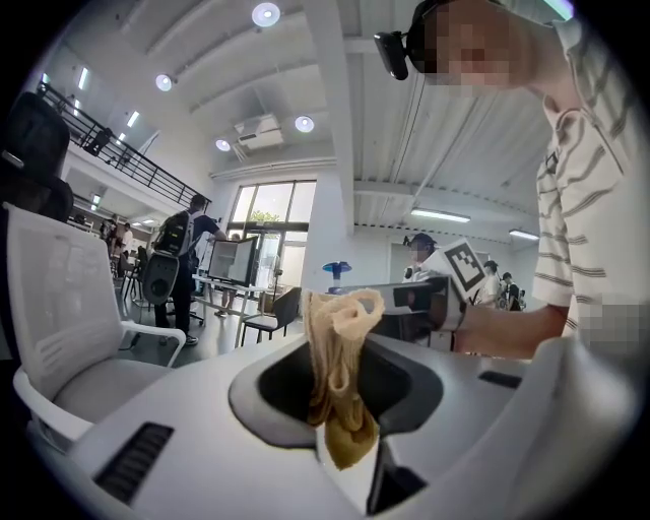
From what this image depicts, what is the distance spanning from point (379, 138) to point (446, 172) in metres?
1.12

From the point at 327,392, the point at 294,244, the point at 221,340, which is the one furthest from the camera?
the point at 294,244

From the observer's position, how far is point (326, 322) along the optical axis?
8.9 cm

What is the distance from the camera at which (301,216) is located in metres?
4.78

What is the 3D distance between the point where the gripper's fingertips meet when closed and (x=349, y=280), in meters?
3.95

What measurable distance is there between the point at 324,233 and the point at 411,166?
9.393 ft

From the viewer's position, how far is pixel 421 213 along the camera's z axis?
236.6 cm

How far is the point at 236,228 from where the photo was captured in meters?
5.07

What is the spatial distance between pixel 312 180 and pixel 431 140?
166.17 inches

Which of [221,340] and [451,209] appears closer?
[221,340]

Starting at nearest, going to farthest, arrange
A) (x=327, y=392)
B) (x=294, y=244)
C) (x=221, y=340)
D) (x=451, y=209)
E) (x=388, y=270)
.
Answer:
(x=327, y=392)
(x=221, y=340)
(x=451, y=209)
(x=388, y=270)
(x=294, y=244)

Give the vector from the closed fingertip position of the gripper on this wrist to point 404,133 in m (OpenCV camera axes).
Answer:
(0.861, -1.459, 1.231)

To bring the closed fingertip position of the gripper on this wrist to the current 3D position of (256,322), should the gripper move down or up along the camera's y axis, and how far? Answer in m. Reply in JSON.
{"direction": "down", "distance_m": 0.564}

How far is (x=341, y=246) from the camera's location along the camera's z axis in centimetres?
417.5

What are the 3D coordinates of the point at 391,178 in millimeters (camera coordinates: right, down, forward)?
(1011, -1264, 2168)

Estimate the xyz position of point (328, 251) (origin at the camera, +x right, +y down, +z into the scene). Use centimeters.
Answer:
(3.0, -18.5, 420.6)

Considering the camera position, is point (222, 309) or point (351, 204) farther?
point (351, 204)

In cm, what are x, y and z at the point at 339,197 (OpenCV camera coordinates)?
(36.7, -182.0, 442.2)

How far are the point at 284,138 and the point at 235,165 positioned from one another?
2292 mm

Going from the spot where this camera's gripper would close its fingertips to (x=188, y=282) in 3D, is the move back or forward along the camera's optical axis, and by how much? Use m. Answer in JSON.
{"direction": "forward", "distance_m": 1.134}

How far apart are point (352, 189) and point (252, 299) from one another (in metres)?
4.20

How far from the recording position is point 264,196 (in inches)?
203.60

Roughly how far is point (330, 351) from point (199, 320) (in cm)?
283.6

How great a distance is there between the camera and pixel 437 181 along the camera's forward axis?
1.94 m

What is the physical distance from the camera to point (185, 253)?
44.72 inches

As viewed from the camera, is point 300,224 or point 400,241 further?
point 300,224

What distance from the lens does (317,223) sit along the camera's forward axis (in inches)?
173.35
